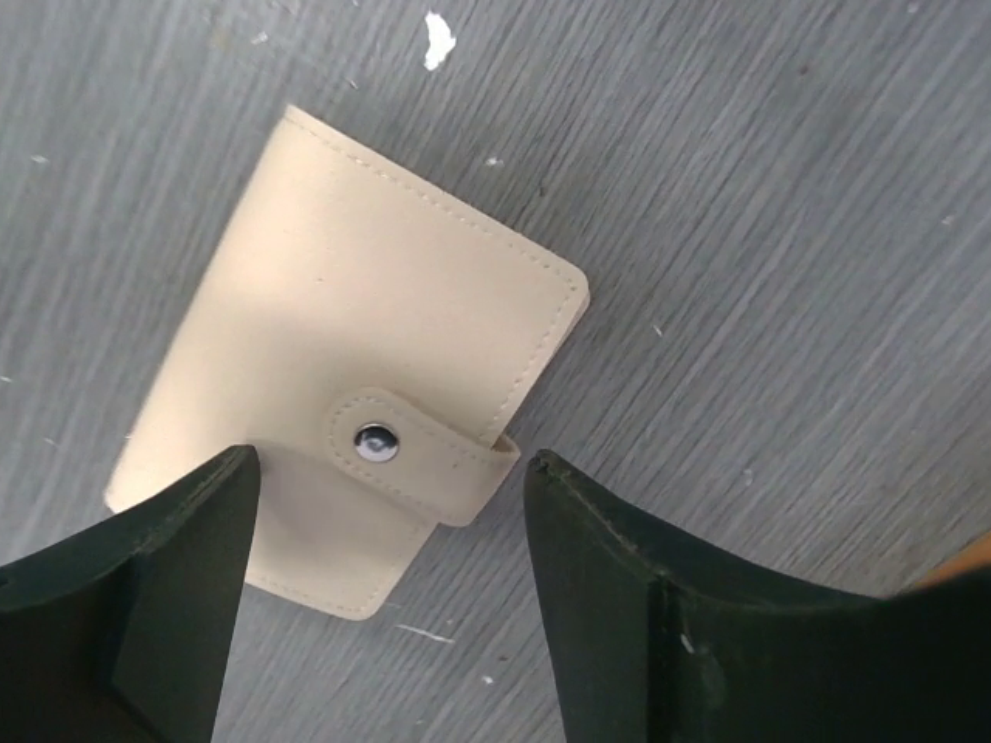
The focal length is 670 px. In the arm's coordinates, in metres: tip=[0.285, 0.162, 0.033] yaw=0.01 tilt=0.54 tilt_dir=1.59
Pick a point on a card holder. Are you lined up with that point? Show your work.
Card holder: pixel (381, 318)
Going straight down, the gripper lands at: (385, 460)
Error right in the image ≈ -0.001 m
Error up in the image ≈ 0.033 m
Image right, in the arm's axes = (cos(yaw), sin(yaw)) = (cos(0.01), sin(0.01)) = (1.000, 0.010)
Image up, in the arm's axes = (-sin(yaw), cos(yaw)) = (-0.010, 1.000)
Move = error right * image right + error up * image up = -0.001 * (1.000, 0.010) + 0.033 * (-0.010, 1.000) = (-0.001, 0.033) m
Goal = tip + move = (0.285, 0.162) + (-0.001, 0.033) = (0.284, 0.195) m
Distance to move = sqrt((-0.001)^2 + 0.033^2) = 0.033 m
Lined up (within 0.02 m)? 0.033 >= 0.02, so no
